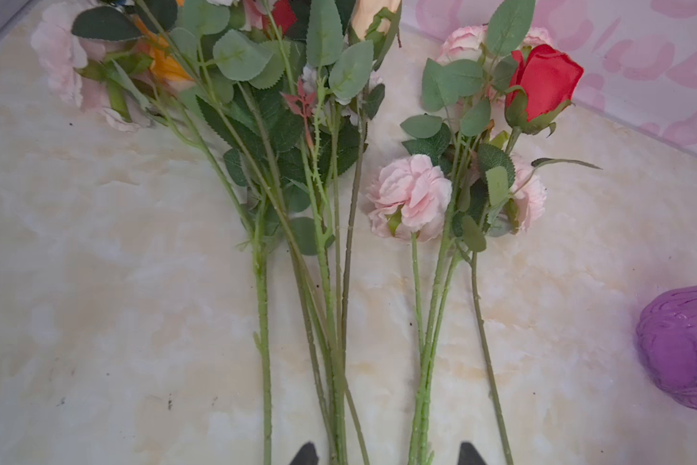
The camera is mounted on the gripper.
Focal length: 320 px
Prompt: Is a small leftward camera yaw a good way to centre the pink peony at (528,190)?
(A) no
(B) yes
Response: A

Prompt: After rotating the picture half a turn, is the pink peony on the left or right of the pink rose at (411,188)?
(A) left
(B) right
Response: A

